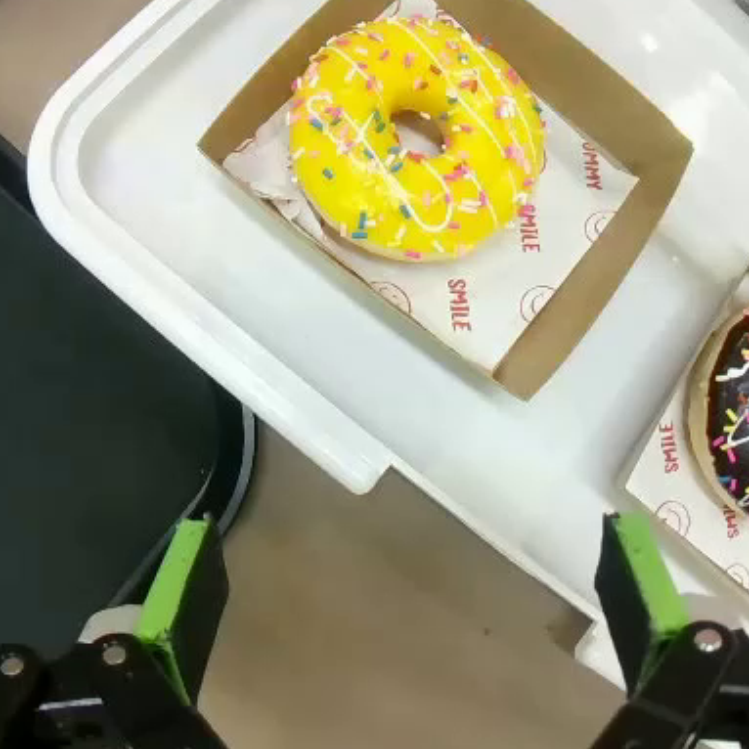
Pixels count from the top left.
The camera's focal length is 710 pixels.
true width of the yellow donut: 8.9 cm
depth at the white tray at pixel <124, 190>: 24.5 cm
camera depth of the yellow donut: 23.2 cm
